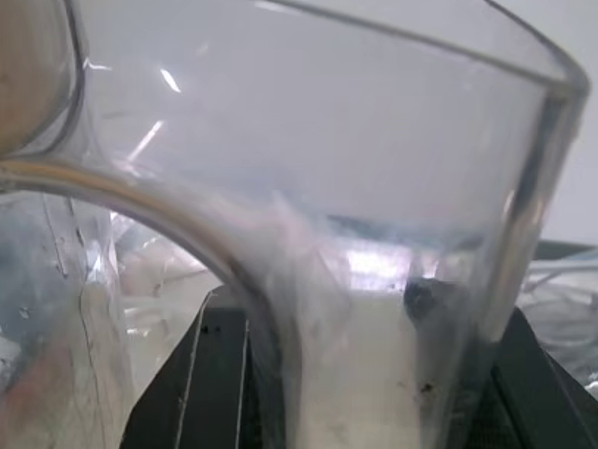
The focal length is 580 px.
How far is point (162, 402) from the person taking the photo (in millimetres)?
62

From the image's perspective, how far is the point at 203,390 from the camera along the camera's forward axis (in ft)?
0.210

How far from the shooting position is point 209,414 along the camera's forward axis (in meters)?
0.062

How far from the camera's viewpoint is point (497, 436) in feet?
0.206

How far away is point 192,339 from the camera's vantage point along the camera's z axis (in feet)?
0.230

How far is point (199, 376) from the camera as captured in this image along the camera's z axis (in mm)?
66
